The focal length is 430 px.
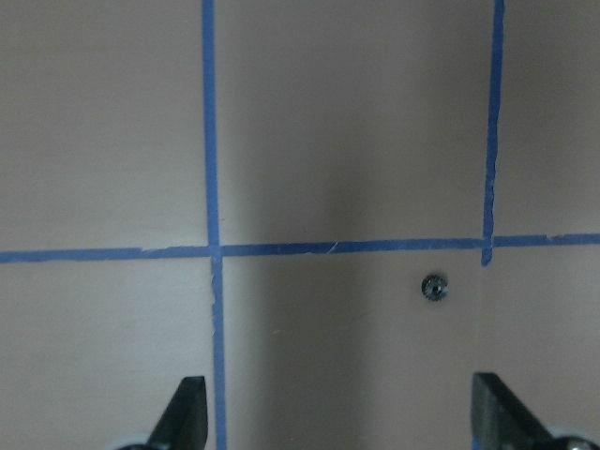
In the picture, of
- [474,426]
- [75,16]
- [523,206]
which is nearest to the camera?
[474,426]

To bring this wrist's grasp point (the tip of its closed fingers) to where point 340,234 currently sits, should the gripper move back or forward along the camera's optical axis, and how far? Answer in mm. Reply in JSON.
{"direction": "forward", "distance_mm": 202}

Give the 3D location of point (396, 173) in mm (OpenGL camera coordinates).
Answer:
(76, 42, -359)

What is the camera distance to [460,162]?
0.360 metres

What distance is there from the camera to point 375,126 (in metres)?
0.353

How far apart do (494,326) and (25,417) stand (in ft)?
1.351

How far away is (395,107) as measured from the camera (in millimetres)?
352

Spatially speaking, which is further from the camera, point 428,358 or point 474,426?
point 428,358

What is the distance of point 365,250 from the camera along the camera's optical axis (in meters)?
0.366

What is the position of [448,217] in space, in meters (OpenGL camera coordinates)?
(0.122, 0.005, -0.366)

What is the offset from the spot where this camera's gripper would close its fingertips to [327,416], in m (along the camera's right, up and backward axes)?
(0.009, -0.112, -0.222)

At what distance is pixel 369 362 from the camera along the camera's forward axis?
37.9 cm

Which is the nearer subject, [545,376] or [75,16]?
[75,16]

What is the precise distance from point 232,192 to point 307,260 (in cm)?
8.4

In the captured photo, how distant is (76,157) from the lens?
342 mm

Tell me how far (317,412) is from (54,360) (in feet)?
0.746

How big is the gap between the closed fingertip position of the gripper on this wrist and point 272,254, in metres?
0.208

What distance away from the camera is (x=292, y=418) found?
381mm

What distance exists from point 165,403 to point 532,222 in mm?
352

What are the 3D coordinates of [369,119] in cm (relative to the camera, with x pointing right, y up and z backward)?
(5.3, 8.5, -35.2)

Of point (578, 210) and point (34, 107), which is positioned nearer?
point (34, 107)

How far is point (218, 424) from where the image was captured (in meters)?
0.378

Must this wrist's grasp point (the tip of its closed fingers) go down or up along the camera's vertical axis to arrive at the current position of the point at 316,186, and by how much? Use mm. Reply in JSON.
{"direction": "up", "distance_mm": 90}

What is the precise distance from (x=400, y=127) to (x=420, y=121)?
0.017 meters

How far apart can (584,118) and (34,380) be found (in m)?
0.512

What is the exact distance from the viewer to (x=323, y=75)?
34.5cm

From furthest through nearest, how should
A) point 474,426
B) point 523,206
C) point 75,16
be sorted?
point 523,206 → point 75,16 → point 474,426
